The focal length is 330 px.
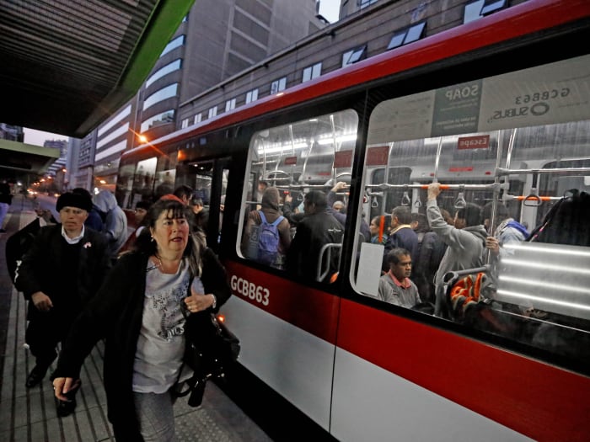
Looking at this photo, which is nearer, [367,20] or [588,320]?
[588,320]

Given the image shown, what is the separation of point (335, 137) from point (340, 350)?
1.46 metres

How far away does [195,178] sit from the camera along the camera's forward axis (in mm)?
4277

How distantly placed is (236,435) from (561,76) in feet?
9.70

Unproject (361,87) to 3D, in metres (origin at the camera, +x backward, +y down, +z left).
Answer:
(-2.17, -0.87, -0.43)

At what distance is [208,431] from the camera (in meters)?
2.52

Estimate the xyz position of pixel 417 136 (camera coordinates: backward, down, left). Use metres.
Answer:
(-1.89, -0.48, -0.70)

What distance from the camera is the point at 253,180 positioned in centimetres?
312

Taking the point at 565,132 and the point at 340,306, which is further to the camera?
the point at 340,306

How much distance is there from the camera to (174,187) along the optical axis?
4.71 m

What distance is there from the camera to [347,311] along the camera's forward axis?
2.07 m

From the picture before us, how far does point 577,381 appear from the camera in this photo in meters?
1.27

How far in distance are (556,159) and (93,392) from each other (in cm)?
372

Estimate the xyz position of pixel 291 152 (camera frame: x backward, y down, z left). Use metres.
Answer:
(-2.91, -0.60, 0.03)

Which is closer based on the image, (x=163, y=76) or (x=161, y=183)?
(x=161, y=183)

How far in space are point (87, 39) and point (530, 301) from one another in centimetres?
412

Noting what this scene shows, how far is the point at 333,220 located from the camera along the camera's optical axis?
2.43 metres

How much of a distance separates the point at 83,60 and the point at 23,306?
137 inches

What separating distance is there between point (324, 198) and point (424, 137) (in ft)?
2.91

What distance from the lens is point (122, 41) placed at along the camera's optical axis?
3.27m

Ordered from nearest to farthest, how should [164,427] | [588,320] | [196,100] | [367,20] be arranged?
[588,320] → [164,427] → [367,20] → [196,100]

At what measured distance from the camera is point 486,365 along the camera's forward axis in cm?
150

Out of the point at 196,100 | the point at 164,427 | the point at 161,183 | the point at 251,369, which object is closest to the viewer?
the point at 164,427
